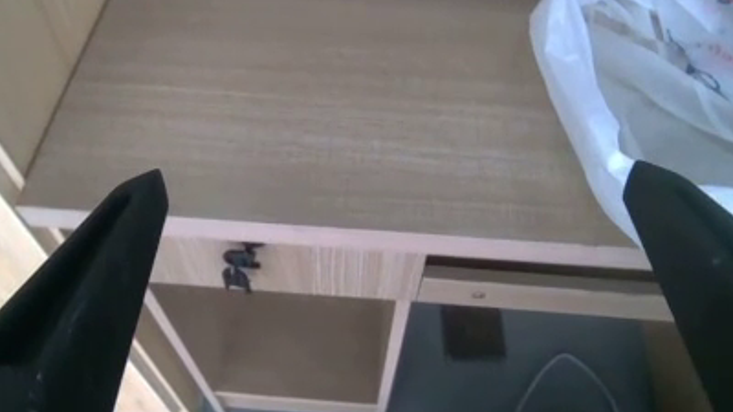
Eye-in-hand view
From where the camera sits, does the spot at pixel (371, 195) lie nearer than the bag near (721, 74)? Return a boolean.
true
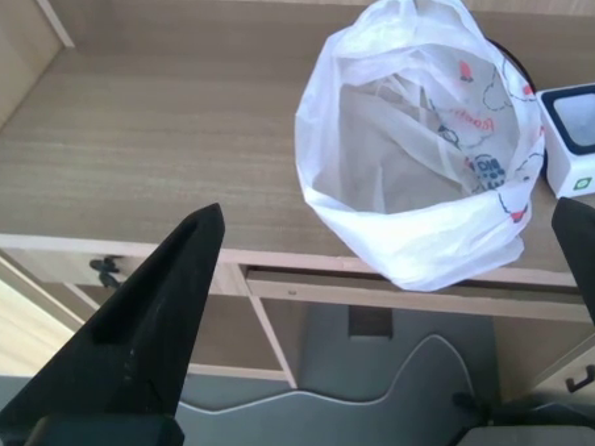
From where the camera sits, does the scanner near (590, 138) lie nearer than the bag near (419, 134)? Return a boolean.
true
